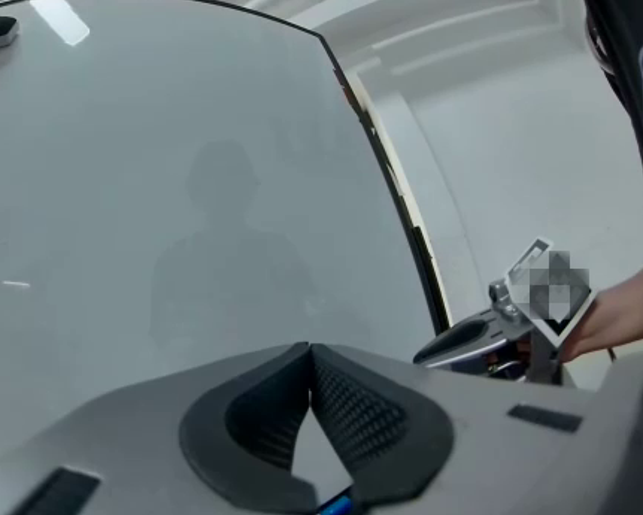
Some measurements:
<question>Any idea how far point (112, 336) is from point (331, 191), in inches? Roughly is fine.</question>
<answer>12 in</answer>
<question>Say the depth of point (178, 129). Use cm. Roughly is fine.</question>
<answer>21 cm</answer>
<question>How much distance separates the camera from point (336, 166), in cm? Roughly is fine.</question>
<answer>34 cm</answer>
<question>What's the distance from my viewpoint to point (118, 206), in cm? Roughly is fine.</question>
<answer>17 cm</answer>
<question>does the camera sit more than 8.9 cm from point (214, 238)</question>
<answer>yes</answer>
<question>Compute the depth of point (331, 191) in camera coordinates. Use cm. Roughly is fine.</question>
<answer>32 cm</answer>
